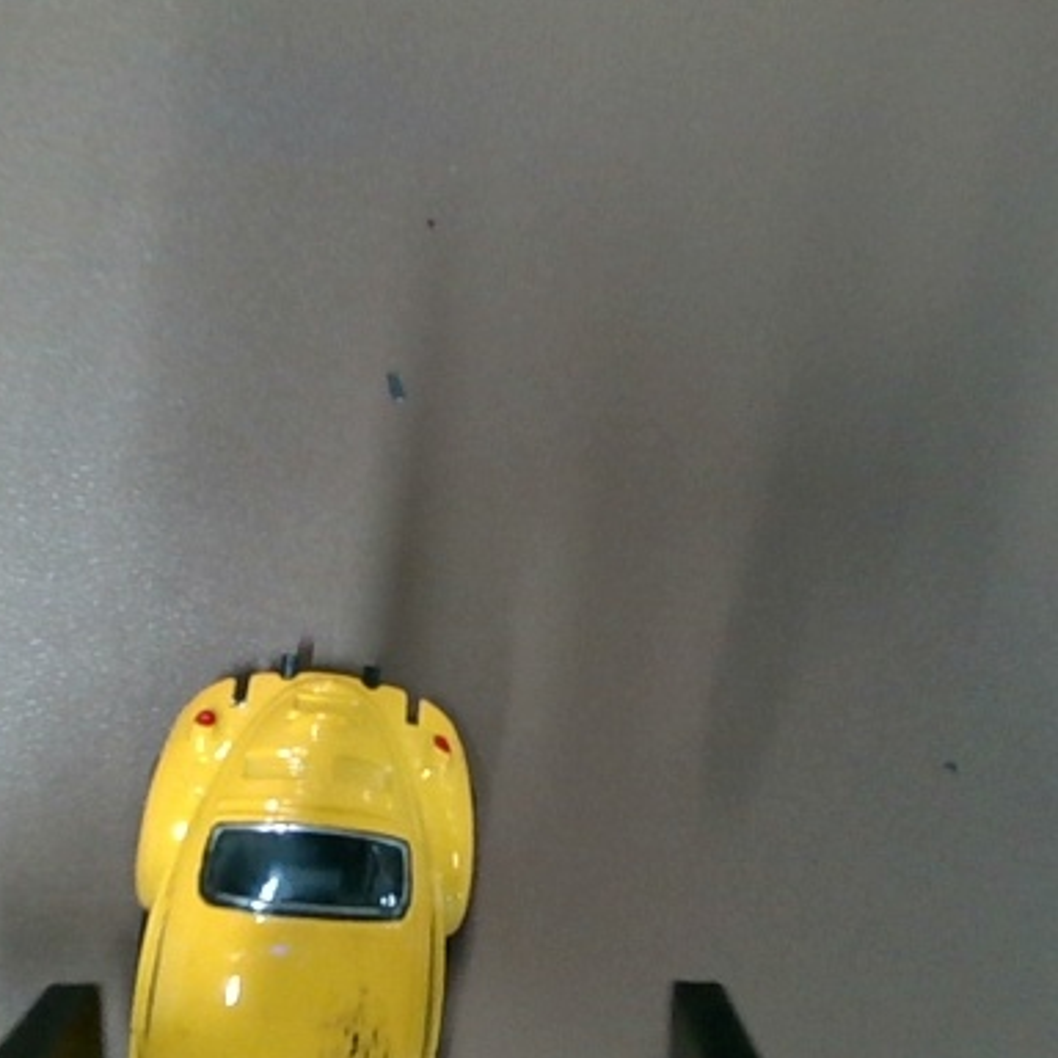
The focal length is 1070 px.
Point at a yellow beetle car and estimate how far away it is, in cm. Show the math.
Position in the image: (301, 866)
Endpoints: (143, 953), (441, 985)
Size in the image = √((441 − 143)² + (985 − 953)²) = 300 px
Physical size ≈ 3.8 cm
Depth = focal length × physical size / size in the image = 1070 × 3.8 / 300 = 13.6 cm
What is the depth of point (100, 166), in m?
0.151
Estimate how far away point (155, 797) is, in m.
0.146
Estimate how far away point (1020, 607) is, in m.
0.175
